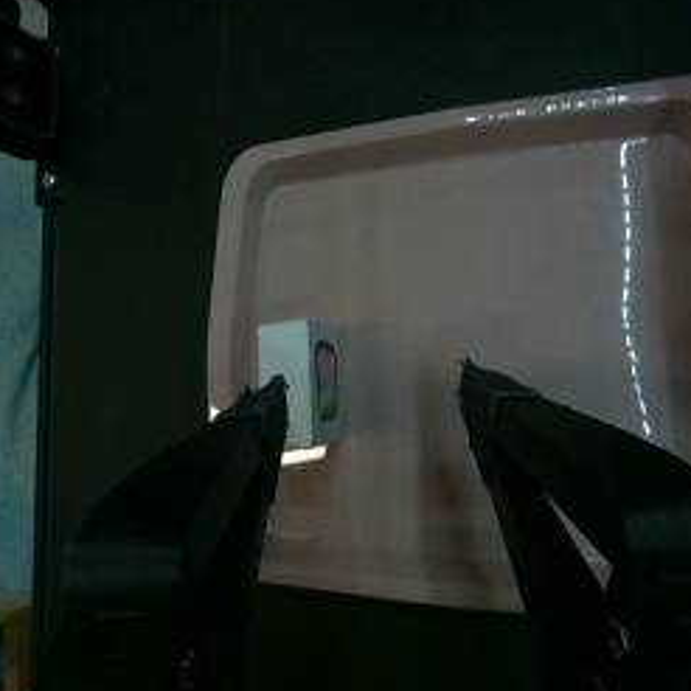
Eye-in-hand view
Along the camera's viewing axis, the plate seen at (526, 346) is one hundred seventy-nine millimetres out.
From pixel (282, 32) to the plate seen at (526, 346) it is one hundred seventy-one millimetres.
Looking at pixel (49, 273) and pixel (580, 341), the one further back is pixel (49, 273).
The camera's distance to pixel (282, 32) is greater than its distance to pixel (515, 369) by forty-nine millimetres.
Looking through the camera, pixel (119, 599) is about seventy-one millimetres away.
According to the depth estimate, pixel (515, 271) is one hundred eighty-three millimetres from the camera.
